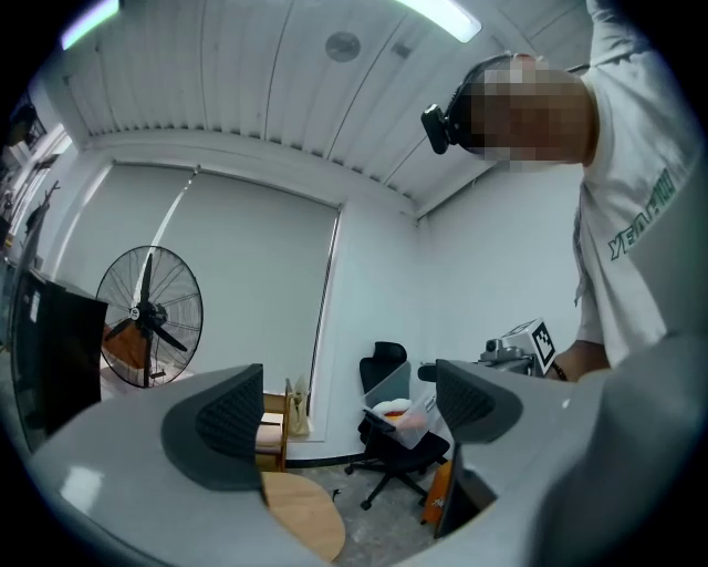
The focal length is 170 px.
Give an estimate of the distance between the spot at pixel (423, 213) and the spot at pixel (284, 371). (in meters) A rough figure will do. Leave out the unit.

2.3

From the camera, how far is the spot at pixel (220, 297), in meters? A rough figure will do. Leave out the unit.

1.2

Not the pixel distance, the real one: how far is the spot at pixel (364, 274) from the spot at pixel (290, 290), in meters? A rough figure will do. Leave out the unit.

0.7

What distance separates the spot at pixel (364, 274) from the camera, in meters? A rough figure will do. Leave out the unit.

1.5

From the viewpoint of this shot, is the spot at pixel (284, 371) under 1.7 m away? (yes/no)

Yes

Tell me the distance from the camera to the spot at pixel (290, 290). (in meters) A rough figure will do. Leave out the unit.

1.4

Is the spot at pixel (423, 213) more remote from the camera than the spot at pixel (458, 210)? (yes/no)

Yes

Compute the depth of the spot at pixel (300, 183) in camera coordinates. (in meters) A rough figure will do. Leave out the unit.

1.6

